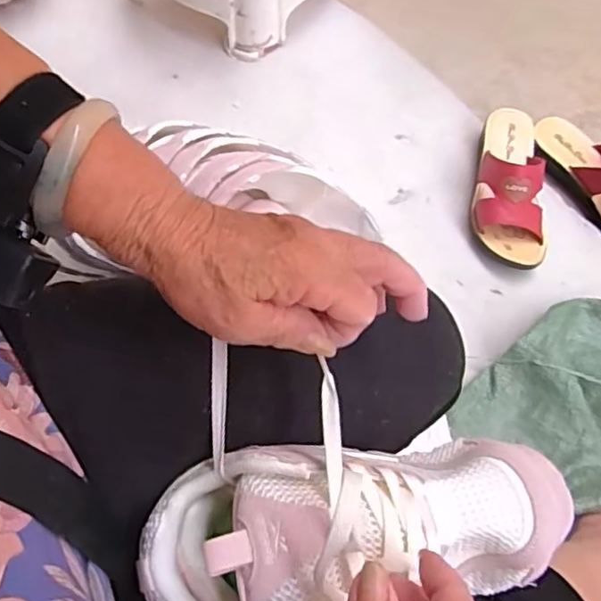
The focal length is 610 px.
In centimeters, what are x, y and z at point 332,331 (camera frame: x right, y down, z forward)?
(1.4, 1.5, 29.8)

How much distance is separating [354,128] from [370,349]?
1.983ft

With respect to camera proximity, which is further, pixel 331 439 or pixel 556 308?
pixel 556 308

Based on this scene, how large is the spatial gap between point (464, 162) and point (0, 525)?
0.749 meters

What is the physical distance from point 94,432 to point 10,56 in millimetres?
215

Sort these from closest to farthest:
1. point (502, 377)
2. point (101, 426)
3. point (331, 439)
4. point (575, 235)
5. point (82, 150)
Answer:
1. point (82, 150)
2. point (331, 439)
3. point (101, 426)
4. point (502, 377)
5. point (575, 235)

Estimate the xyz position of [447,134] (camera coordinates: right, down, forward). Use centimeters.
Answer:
(19.9, -23.0, 86.2)

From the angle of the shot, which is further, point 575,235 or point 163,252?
point 575,235

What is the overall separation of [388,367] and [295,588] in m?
0.130

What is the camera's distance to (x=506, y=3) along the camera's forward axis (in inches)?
39.09

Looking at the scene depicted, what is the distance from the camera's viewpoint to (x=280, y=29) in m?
0.899

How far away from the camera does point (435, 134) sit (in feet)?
2.838

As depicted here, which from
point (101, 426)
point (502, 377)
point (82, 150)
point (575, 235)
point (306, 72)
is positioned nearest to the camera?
point (82, 150)

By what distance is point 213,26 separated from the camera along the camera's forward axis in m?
0.912

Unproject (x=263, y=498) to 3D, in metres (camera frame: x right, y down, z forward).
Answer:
(-0.019, 0.098, 0.307)

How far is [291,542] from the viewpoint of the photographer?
0.296m

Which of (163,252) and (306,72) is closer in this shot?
(163,252)

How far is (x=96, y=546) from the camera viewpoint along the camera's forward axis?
1.013 ft

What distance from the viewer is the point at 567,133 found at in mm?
853

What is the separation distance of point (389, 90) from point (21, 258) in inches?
28.82

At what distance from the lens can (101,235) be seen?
0.852 ft

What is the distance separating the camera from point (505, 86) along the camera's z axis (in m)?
0.909

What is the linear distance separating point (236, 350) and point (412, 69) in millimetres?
701
